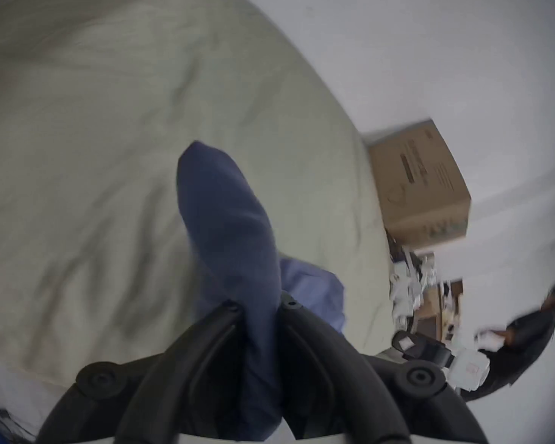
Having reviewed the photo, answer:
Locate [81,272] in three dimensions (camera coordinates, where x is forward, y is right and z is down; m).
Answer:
(0.130, -0.165, 0.048)

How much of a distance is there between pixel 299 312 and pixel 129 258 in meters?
0.17

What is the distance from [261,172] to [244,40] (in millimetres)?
410

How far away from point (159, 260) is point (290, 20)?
3.465 feet

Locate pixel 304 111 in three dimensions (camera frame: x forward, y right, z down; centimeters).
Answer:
(58.1, 8.4, -32.4)

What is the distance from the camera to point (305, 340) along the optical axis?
7.1cm

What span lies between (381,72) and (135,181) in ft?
3.93

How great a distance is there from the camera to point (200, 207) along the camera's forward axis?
10.9 centimetres

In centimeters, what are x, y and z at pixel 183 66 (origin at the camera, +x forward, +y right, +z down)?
(25.9, -14.6, -24.7)

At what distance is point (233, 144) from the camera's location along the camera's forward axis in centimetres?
31.5

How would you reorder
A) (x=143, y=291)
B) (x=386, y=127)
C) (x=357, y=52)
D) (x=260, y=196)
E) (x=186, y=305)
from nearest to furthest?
1. (x=143, y=291)
2. (x=186, y=305)
3. (x=260, y=196)
4. (x=357, y=52)
5. (x=386, y=127)

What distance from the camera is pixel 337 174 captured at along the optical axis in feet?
2.14

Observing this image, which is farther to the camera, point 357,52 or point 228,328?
point 357,52

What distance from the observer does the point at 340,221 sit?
571 millimetres

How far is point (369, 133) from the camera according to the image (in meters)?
1.23

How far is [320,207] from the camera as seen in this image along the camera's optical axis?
0.49 m

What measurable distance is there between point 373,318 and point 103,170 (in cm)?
78.1

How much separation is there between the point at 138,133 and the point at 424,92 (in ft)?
4.49

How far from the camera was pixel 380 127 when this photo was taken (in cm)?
117.6

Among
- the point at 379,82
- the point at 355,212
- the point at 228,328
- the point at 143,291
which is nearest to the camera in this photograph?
the point at 228,328

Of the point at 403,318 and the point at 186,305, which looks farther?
the point at 403,318

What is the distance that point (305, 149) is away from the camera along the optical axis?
51.3 centimetres
